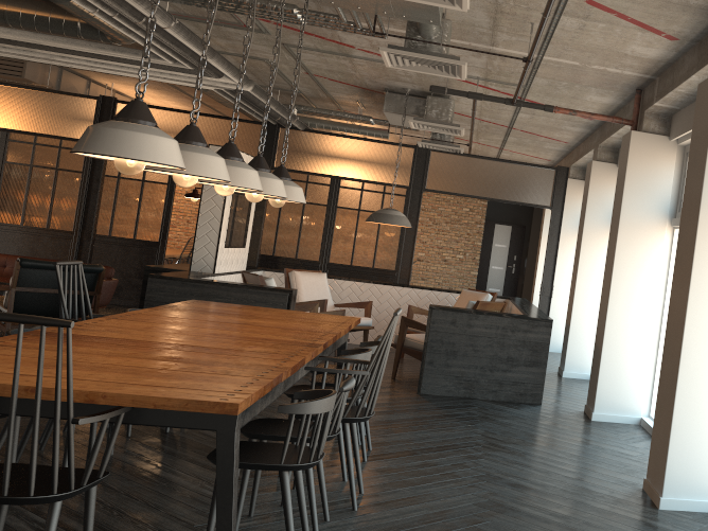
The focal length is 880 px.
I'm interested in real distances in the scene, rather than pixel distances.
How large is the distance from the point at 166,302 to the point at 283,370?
16.0ft

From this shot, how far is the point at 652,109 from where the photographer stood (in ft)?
24.9

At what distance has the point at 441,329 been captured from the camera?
28.0 ft

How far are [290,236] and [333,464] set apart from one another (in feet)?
27.7

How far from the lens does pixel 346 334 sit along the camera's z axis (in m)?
6.59

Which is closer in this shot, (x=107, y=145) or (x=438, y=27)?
(x=107, y=145)

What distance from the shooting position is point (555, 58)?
7.37 m

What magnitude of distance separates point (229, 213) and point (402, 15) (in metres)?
4.52

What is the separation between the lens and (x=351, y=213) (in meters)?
13.9

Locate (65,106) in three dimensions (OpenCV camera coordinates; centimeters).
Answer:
(-344, -204, 1320)

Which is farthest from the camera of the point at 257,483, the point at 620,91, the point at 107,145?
the point at 620,91

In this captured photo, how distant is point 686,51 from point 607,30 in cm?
66

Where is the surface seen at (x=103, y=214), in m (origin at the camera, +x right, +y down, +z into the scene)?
(-3.25, -0.72, 14.26)

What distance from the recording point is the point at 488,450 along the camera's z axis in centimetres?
635

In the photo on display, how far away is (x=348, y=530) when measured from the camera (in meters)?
4.50

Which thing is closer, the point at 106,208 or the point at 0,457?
the point at 0,457

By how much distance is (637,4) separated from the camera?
5392 millimetres

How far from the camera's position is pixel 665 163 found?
25.2 ft

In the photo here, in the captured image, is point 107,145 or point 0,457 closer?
point 107,145

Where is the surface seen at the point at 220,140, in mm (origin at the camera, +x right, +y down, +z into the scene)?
(-1636, -1661, 12996)

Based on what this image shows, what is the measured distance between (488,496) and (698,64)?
10.7 ft

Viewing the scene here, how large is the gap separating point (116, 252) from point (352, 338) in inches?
155

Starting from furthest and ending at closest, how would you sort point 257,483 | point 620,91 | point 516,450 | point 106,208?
1. point 106,208
2. point 620,91
3. point 516,450
4. point 257,483
